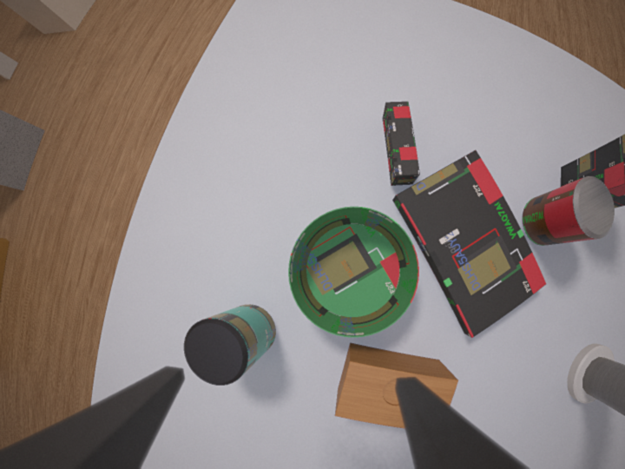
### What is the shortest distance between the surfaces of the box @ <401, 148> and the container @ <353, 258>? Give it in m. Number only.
0.052

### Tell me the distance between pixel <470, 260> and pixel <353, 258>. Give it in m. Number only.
0.138

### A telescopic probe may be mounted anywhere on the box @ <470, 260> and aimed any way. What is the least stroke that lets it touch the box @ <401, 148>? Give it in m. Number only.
0.004

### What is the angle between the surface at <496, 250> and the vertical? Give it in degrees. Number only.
90

